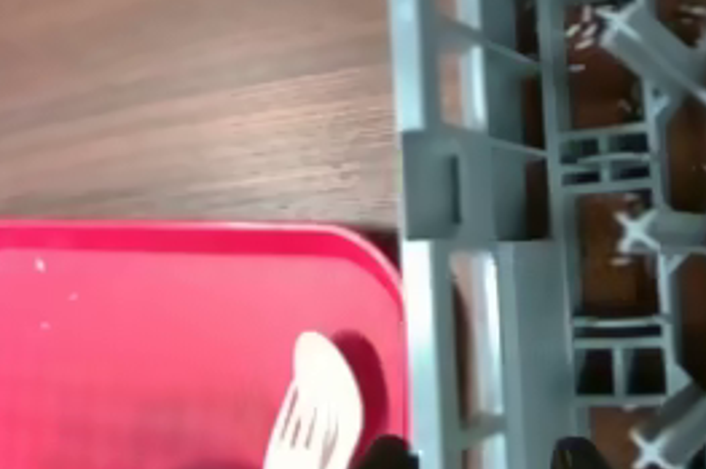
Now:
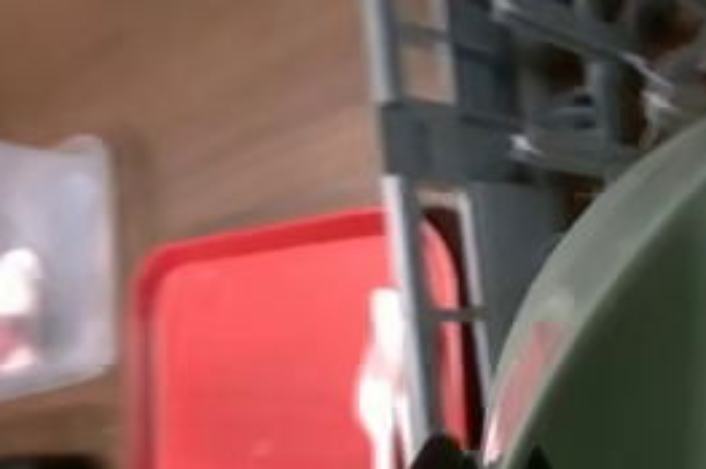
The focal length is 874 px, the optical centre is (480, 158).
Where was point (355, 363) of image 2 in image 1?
[266, 420]
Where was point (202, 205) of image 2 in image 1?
[39, 172]
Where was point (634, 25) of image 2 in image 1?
out of view
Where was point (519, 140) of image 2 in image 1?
[554, 185]
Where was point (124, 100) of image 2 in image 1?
out of view
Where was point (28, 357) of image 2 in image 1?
out of view
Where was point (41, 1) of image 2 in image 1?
out of view
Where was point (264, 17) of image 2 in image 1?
out of view
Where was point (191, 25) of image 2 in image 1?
out of view
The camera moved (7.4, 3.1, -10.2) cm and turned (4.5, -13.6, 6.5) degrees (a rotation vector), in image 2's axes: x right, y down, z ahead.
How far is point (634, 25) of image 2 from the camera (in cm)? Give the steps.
Match in image 1: out of view, so can't triangulate
Depth ≈ 36.4 cm
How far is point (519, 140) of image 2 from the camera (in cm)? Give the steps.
Match in image 1: (554, 185)
Lens distortion: small
With the camera's turn undone = (554, 185) rotated by (-4.5, 13.6, -6.5) degrees = (779, 236)
Parallax in x = 779 − 519 = 260 px
Pixels from centre = 779 − 480 = 299 px
Depth = (focal length × move right − pixels from centre × move ahead) / parallax = (874 × 7.4 − 299 × (-10.2)) / 260 = (6467.6 − (-3049.8)) / 260 = 9517.4 / 260 = 36.6 cm
